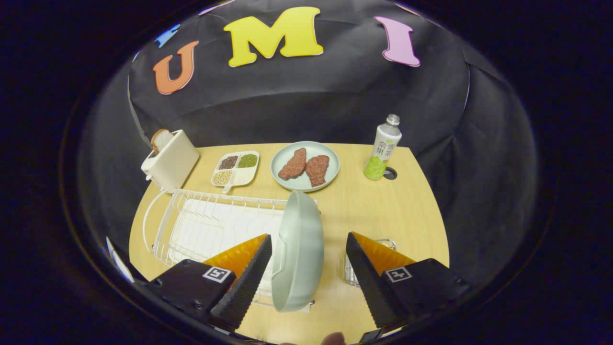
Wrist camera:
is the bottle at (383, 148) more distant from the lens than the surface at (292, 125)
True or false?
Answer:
false
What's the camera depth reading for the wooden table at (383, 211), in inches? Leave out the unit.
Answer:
14.1
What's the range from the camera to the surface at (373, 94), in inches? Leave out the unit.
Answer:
18.9
